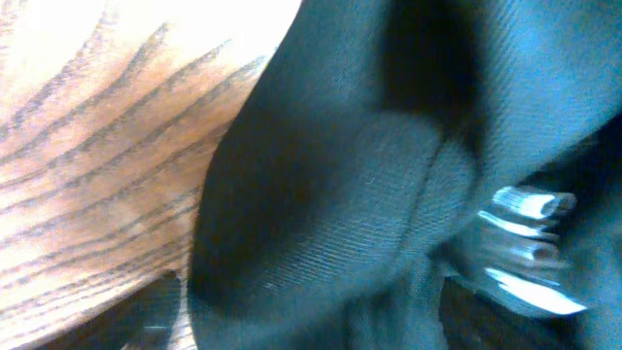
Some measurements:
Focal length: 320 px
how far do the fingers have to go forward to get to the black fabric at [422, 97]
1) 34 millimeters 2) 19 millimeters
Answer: 1) 34 millimeters
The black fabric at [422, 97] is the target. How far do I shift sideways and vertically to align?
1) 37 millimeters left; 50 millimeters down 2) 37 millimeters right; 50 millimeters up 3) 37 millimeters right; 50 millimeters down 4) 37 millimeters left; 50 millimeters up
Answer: 2) 37 millimeters right; 50 millimeters up
